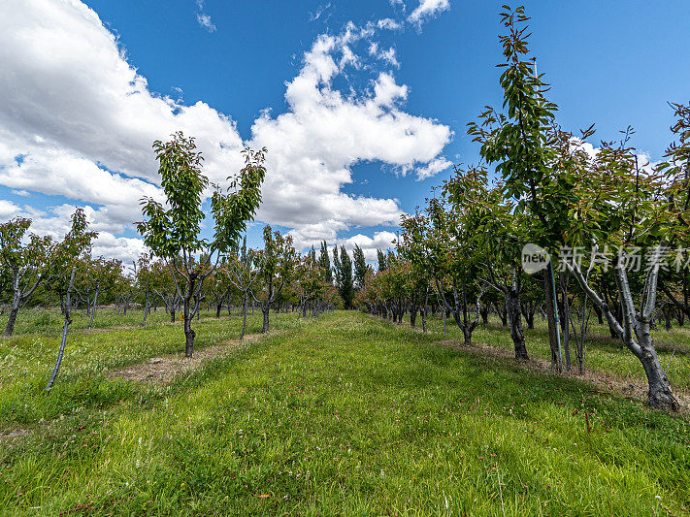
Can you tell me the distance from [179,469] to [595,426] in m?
7.67

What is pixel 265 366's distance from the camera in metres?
9.83

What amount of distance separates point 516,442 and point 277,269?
18.9 m

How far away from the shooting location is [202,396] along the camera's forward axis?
690 centimetres

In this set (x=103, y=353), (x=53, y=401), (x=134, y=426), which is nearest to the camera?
(x=134, y=426)

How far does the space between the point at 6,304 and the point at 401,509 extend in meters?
57.9

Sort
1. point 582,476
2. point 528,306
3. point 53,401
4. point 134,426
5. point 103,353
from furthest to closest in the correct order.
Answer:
1. point 528,306
2. point 103,353
3. point 53,401
4. point 134,426
5. point 582,476

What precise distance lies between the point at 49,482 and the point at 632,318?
11825 mm

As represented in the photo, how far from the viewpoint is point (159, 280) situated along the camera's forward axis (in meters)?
33.4

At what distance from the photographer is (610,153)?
6614 mm

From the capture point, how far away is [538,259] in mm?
8359

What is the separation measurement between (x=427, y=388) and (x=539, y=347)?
12.0 m

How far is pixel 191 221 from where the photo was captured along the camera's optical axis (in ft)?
41.5

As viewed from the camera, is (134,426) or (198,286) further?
(198,286)

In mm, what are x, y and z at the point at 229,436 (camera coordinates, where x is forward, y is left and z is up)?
(4940, 2244, -3491)

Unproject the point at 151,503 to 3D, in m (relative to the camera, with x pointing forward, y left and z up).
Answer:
(3.38, 2.56, -3.27)

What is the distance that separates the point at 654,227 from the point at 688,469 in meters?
4.77

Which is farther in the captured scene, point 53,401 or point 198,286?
point 198,286

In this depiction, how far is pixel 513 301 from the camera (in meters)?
11.7

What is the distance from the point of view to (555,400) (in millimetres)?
6193

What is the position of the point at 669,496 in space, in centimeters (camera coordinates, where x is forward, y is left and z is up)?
(326, -429, -315)

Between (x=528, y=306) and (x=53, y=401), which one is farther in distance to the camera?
(x=528, y=306)

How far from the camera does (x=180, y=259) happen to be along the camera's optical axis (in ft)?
45.8
